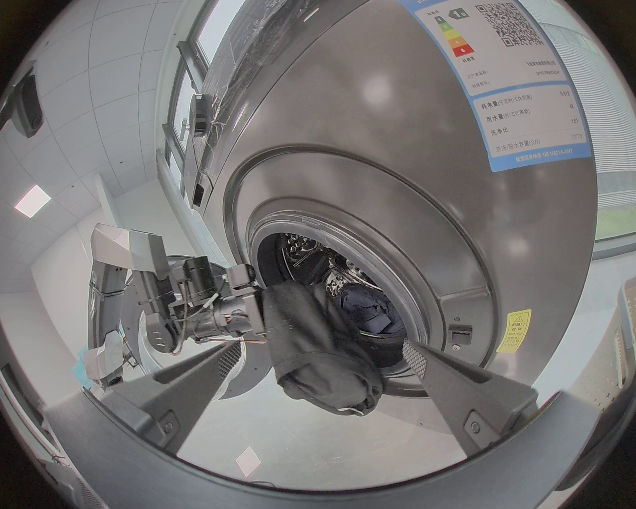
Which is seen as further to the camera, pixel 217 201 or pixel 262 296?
pixel 217 201

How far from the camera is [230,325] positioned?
0.674 feet

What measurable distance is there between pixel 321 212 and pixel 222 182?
169 mm

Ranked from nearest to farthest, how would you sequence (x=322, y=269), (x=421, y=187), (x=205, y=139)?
1. (x=421, y=187)
2. (x=205, y=139)
3. (x=322, y=269)

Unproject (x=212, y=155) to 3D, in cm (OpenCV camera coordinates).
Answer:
(-14.2, -13.4, 19.3)

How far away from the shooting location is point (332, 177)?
4.92 inches

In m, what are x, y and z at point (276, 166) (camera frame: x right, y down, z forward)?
(-0.040, -0.083, 0.152)

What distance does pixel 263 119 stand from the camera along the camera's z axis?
0.121 m

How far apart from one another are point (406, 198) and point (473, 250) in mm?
54

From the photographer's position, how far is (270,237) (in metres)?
0.277

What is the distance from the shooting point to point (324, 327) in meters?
0.193

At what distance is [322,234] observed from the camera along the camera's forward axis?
163mm

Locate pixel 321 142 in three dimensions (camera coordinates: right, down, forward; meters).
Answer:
(0.002, -0.078, 0.108)

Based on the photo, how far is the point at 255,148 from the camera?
147 millimetres

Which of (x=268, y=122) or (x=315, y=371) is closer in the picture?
(x=268, y=122)

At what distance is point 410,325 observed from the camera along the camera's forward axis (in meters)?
0.154

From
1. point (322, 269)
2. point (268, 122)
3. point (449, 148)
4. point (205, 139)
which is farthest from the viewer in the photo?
point (322, 269)

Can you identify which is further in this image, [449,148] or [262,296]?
[262,296]

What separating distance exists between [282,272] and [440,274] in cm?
32.7

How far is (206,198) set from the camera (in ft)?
0.944

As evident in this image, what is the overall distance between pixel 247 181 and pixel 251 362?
1.454ft

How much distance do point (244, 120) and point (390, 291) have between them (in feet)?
0.688

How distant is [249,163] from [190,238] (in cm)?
382.6
